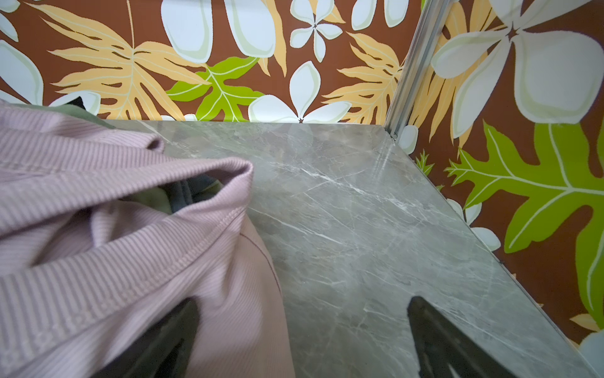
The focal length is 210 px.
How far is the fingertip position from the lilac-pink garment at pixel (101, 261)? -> 7.6 centimetres
